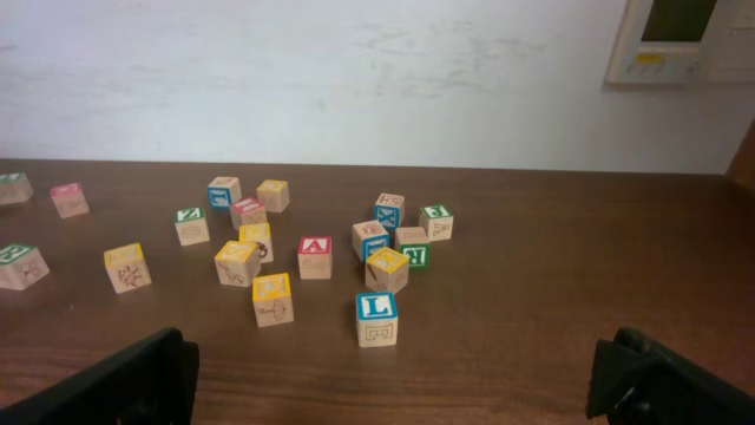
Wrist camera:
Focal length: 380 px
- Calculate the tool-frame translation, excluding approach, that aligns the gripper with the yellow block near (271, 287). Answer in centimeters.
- 9 centimeters to the left, 12 centimeters down.
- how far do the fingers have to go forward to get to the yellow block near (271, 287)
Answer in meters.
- 0.19 meters.
